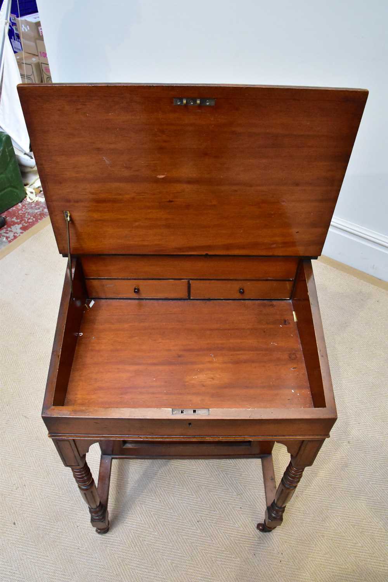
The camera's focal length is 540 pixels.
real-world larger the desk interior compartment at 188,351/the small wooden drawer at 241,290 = the desk interior compartment
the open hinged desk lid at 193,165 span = 0.68 m
